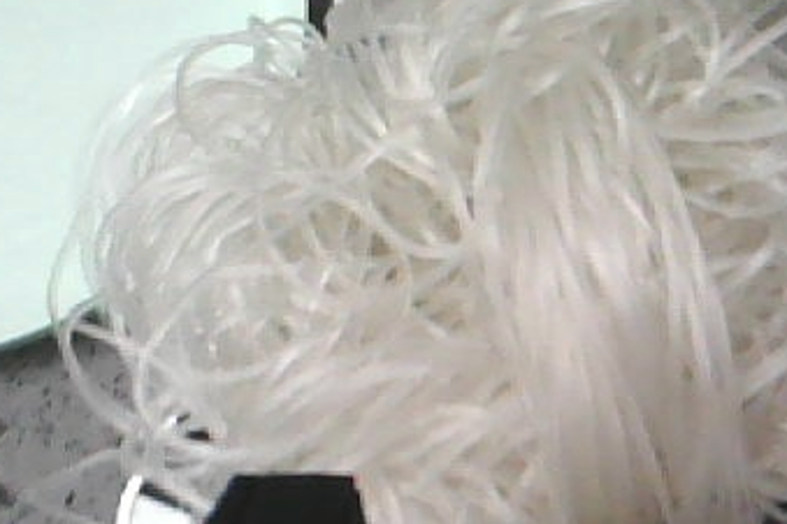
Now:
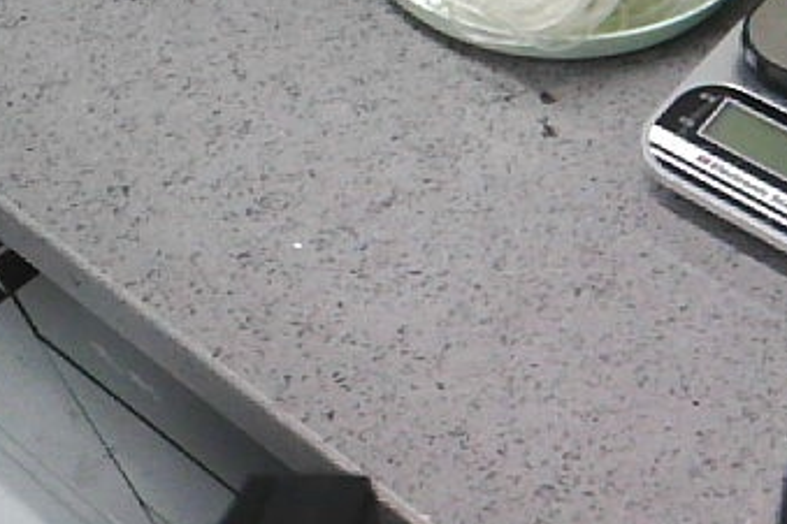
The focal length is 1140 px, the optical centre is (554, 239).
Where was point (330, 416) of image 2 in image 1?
out of view
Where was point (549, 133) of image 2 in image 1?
out of view
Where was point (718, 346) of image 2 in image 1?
out of view
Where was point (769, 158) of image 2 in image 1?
hidden
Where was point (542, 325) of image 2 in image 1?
out of view
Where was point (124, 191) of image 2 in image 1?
out of view
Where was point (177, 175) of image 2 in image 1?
out of view
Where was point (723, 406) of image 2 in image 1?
out of view
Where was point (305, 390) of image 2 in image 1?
out of view
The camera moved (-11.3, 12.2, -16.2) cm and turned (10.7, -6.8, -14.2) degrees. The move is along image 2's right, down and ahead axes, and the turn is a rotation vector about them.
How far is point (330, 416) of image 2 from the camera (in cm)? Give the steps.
Same point in image 1: out of view, so can't triangulate
Estimated depth ≈ 35.7 cm
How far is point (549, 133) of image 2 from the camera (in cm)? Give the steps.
Same point in image 1: out of view, so can't triangulate
Estimated depth ≈ 43.1 cm
